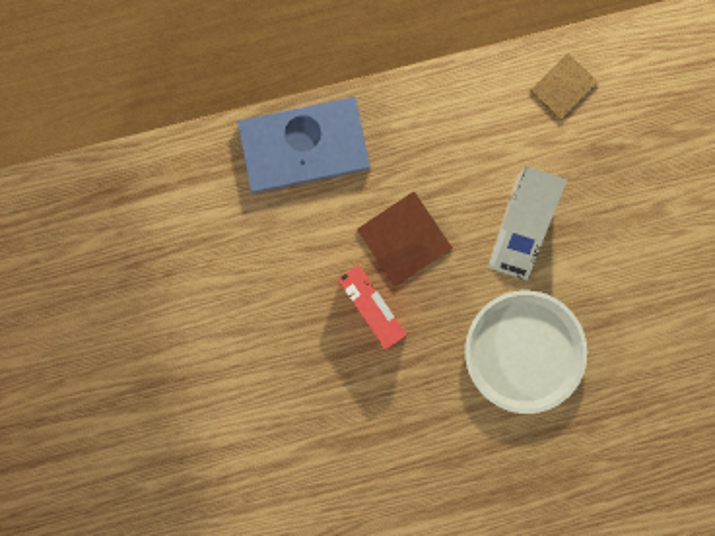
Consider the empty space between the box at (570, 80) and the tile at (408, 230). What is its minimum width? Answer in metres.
about 0.166 m
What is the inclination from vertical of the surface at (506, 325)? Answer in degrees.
about 90 deg
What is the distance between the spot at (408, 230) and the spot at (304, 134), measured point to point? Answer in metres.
about 0.151 m
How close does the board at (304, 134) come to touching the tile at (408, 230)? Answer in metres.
about 0.045 m
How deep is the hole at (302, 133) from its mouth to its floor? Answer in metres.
about 0.015 m
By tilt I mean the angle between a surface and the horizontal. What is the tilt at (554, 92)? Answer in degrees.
about 1 deg
